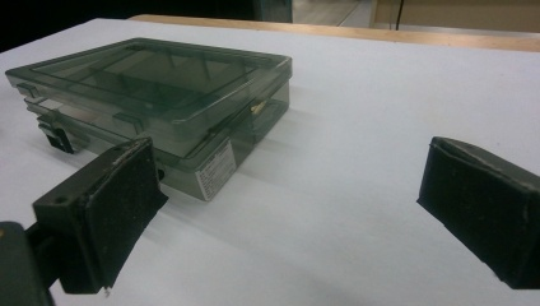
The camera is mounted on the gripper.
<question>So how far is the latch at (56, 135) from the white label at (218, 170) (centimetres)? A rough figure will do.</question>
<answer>15</answer>
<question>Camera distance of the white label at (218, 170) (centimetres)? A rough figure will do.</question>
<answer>18</answer>
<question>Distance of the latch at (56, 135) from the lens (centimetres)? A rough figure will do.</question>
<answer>23</answer>
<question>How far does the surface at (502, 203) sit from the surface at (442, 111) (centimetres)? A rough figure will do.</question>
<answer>20</answer>
